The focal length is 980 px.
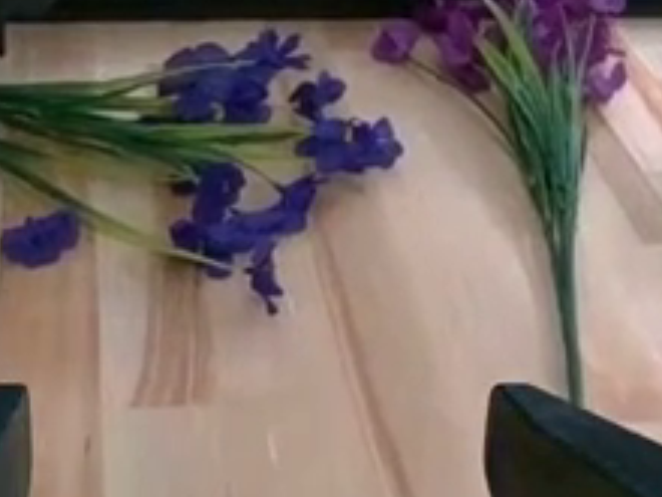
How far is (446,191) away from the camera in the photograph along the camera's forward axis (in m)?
0.469

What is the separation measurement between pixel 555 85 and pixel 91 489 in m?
0.308

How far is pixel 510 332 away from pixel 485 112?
0.506ft

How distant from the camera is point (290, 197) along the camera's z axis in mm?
431

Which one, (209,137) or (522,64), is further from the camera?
(522,64)

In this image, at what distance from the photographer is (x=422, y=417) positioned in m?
0.364

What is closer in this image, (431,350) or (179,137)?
(431,350)

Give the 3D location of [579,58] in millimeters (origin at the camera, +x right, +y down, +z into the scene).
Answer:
(123, -96, 520)

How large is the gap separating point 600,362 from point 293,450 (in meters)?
0.131

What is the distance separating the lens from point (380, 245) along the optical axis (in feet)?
1.419

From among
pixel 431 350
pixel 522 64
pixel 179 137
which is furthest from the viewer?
pixel 522 64

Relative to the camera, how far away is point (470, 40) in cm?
53.3

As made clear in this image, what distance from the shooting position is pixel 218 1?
55.5cm

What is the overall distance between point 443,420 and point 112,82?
0.238 metres

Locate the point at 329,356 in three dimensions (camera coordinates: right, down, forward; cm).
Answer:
(-0.2, 4.2, 37.9)

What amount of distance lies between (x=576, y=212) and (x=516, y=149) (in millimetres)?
52

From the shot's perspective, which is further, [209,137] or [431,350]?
[209,137]

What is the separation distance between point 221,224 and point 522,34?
20.7cm

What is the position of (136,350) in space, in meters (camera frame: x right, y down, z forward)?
(-0.075, 0.039, 0.367)

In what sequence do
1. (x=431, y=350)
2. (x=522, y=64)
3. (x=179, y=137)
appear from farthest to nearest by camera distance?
(x=522, y=64) → (x=179, y=137) → (x=431, y=350)

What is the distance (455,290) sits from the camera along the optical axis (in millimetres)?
417

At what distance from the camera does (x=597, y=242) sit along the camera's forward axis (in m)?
0.454

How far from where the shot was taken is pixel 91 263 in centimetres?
39.9
